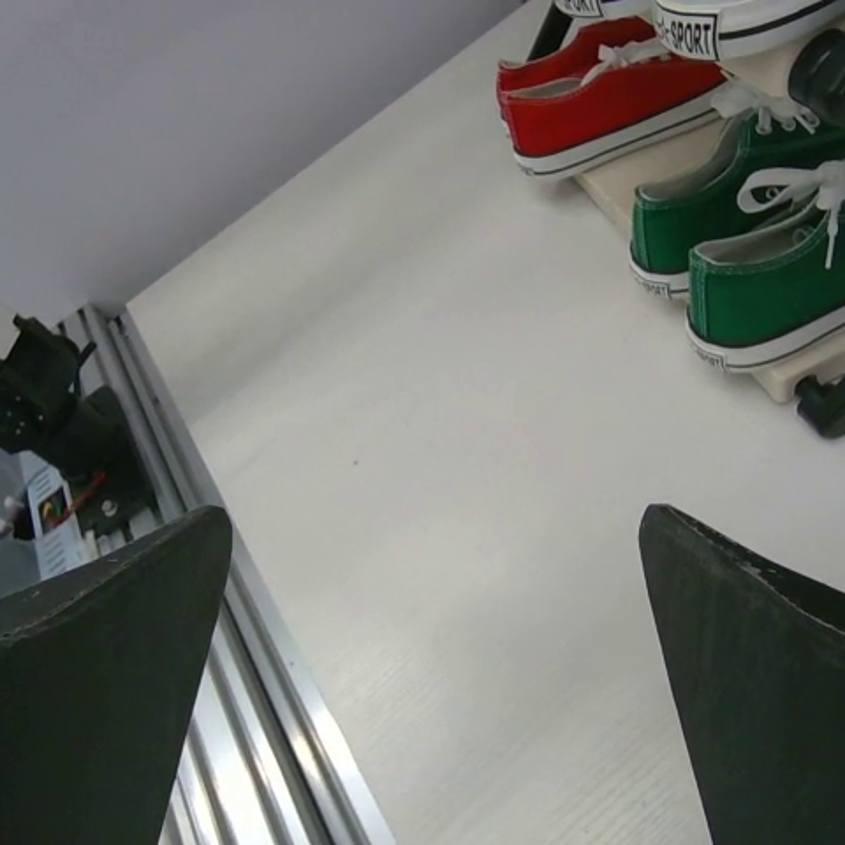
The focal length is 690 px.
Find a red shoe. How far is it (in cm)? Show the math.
Position in the image: (645, 95)
Endpoints: (598, 64), (632, 151)
Span in the image = √((632 - 598)² + (151 - 64)²) = 93 px
Real span ≈ 7.3 cm
Distance = focal length · real span / span in the image = 690 · 7.3 / 93 = 54.2 cm
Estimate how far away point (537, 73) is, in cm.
58.8
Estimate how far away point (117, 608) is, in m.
0.098
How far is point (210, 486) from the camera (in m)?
0.580
